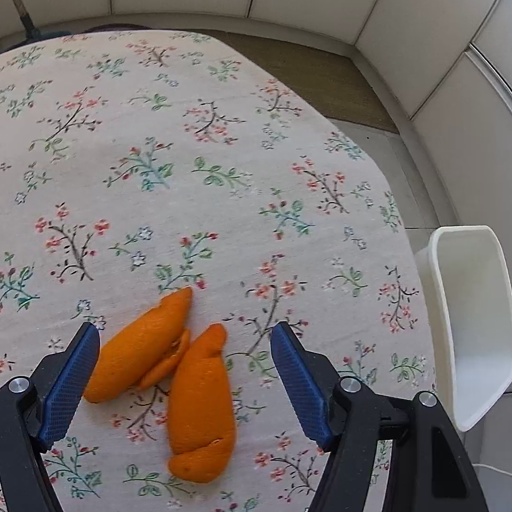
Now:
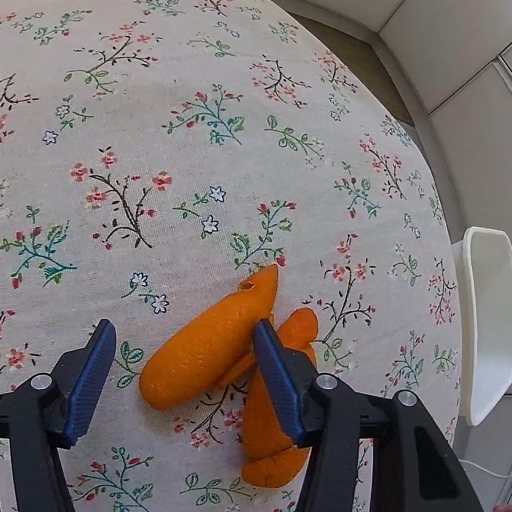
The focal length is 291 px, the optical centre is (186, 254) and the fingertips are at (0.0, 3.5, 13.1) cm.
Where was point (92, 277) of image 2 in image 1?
[50, 304]
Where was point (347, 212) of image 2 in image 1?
[273, 235]
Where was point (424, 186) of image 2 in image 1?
[374, 196]
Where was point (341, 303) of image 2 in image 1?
[266, 318]
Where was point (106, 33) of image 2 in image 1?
[62, 102]
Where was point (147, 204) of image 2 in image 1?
[89, 246]
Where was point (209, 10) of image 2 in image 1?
[151, 64]
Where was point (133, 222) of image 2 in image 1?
[80, 261]
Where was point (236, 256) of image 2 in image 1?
[160, 283]
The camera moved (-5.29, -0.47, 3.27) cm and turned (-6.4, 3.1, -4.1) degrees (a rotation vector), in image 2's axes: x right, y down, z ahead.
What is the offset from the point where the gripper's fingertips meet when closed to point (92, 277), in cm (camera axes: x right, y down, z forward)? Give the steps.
In image 1: (50, 304)
Lens distortion: too large to triangulate
Depth ~ 13.6 cm
Right of the camera ~ -4.6 cm
Down from the camera ~ 1.1 cm
Offset = (right, down, depth) - fingertips = (-4.6, 1.1, 13.6) - (0.0, 3.5, 13.1) = (-4.6, -2.4, 0.5) cm
Between the fingers? no
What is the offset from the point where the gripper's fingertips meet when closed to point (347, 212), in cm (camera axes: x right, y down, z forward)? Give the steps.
In image 1: (273, 235)
Lens distortion: too large to triangulate
Depth ~ 16.8 cm
Right of the camera ~ 10.5 cm
Down from the camera ~ -2.7 cm
Offset = (right, down, depth) - fingertips = (10.5, -2.7, 16.8) - (0.0, 3.5, 13.1) = (10.5, -6.2, 3.7) cm
Between the fingers? no
